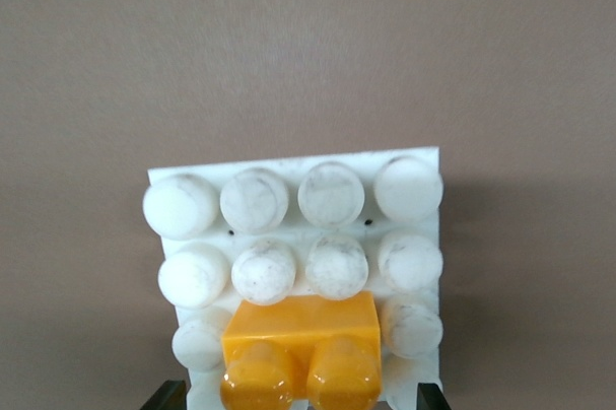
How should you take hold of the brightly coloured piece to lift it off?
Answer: Grip its opposite sides and pull gently.
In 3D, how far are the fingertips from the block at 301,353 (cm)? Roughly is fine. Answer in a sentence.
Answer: Measured from the fingertips, the block at 301,353 is 2 cm away.
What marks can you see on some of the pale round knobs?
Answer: Grey smudges and scuffs
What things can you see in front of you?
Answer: A white studded plate with an orange toy brick on it, on a plain brown surface, with dark gripper tips at the bottom edge.
